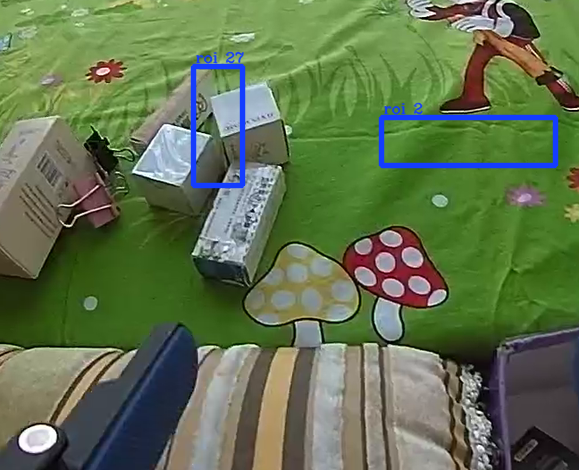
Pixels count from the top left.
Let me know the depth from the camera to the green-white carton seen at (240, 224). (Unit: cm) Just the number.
31.5
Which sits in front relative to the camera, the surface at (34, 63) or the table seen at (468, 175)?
table seen at (468, 175)
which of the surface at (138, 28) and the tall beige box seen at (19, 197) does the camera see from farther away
surface at (138, 28)
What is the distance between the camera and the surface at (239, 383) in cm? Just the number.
23.0
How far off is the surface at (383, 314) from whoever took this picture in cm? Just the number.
30.0
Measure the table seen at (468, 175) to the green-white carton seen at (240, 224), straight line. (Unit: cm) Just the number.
15.1
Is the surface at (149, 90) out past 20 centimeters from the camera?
Yes
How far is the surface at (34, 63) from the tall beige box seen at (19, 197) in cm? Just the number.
23.3
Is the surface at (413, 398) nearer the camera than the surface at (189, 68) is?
Yes
